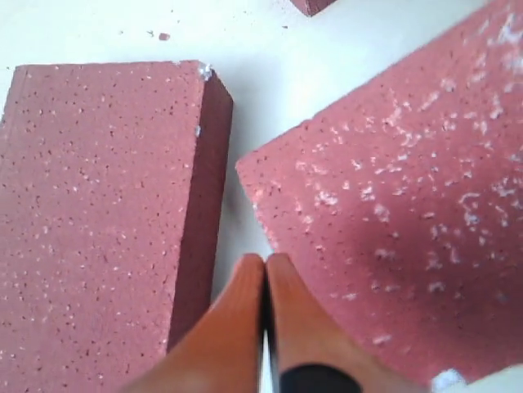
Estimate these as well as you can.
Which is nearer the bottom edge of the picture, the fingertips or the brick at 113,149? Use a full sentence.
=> The fingertips are closer to the bottom edge than the brick at 113,149.
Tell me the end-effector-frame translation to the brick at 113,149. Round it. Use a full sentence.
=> Using the gripper's own axes, the move from the fingertips to the brick at 113,149 is 8 centimeters to the left, 1 centimeter up and 9 centimeters forward.
